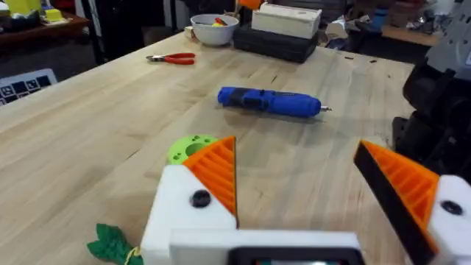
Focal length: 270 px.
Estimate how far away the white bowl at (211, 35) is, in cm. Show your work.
Real size ≈ 12.5 cm
Opposite edges: (193, 29), (234, 29)
Size in the image = 234 - 193 = 41 px
Depth = focal length * real size / size in the image = 270 * 12.5 / 41 = 82.3 cm
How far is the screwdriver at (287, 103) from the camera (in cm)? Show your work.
Real size ≈ 23.6 cm
Opposite edges: (218, 94), (331, 109)
Size in the image = sqrt((331 - 218)^2 + (109 - 94)^2) = 114 px
Depth = focal length * real size / size in the image = 270 * 23.6 / 114 = 55.9 cm
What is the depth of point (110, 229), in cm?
29.4
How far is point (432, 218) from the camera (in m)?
0.135
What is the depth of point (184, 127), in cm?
49.3
